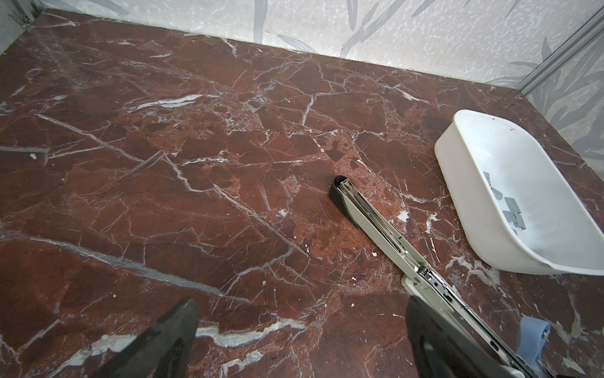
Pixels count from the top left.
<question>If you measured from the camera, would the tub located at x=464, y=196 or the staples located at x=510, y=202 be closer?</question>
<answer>The tub, by the look of it.</answer>
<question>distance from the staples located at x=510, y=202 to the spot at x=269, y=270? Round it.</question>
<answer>Around 41 cm, point to point.</answer>
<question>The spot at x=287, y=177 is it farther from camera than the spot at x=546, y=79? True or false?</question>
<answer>false</answer>
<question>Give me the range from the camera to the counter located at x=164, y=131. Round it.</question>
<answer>It's about 29 cm away.</answer>
